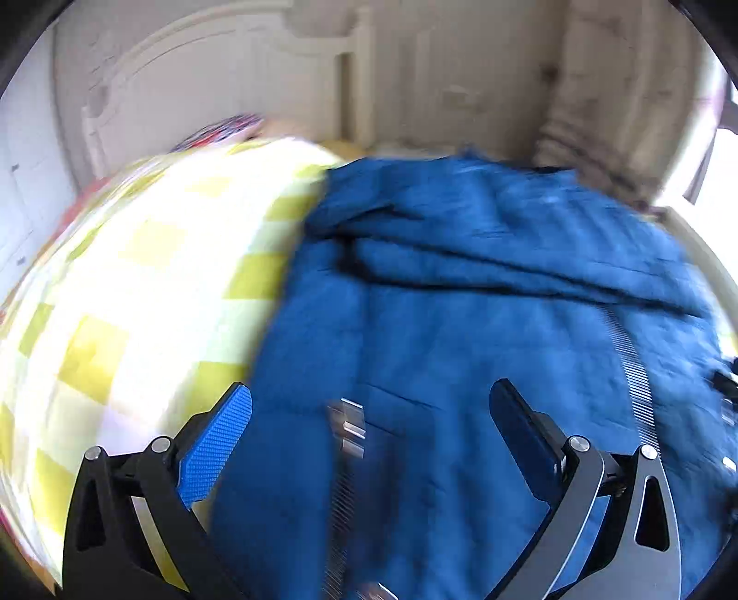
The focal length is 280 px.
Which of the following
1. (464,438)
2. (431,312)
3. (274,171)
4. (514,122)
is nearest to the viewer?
(464,438)

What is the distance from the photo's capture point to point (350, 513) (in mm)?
97

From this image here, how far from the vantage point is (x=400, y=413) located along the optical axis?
127 mm

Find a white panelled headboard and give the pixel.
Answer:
[208,79]

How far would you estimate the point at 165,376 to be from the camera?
0.15 metres

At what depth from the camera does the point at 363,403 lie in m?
0.13

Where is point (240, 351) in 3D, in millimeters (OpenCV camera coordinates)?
(-85, 29, 170)

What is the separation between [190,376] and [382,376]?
12.3 centimetres

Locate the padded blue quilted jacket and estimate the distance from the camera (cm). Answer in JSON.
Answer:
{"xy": [461, 323], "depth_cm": 15.8}

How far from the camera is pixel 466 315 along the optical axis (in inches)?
6.40

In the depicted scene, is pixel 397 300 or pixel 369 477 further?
pixel 397 300

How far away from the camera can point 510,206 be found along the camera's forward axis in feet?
0.69

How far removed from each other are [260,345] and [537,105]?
1271 mm

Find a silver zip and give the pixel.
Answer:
(634, 369)

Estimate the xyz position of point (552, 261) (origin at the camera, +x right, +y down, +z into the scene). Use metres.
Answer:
(0.135, -0.035, 0.178)

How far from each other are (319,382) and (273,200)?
248 millimetres

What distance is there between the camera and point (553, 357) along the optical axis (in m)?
0.14

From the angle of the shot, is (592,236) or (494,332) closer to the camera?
(494,332)

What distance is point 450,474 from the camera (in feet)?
0.34

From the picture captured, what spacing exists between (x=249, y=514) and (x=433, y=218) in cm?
20.9
